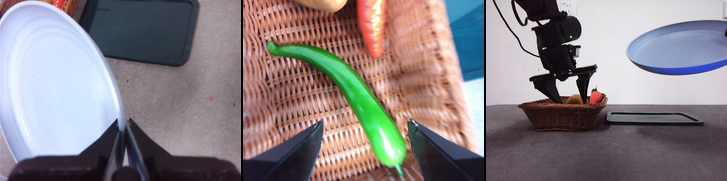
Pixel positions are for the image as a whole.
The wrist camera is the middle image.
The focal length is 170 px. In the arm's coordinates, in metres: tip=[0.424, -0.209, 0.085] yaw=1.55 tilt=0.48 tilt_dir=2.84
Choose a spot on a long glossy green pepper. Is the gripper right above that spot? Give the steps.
Long glossy green pepper: pixel (352, 91)
Where the gripper would land: (363, 127)
Gap right in the image ≈ -0.010 m
Gap up in the image ≈ 0.032 m
Image right, in the arm's axes = (cos(yaw), sin(yaw)) = (cos(1.55), sin(1.55)) = (0.021, 1.000)
Image up, in the arm's axes = (-sin(yaw), cos(yaw)) = (-1.000, 0.021)
Move = gap right × image right + gap up × image up = -0.010 × (0.021, 1.000) + 0.032 × (-1.000, 0.021) = (-0.032, -0.009) m
Goal = tip + move = (0.424, -0.209) + (-0.032, -0.009) = (0.392, -0.218) m
Length of the move = √((-0.032)² + (-0.009)²) = 0.033 m
Lined up (within 0.02 m)? 0.033 ≥ 0.02, so no
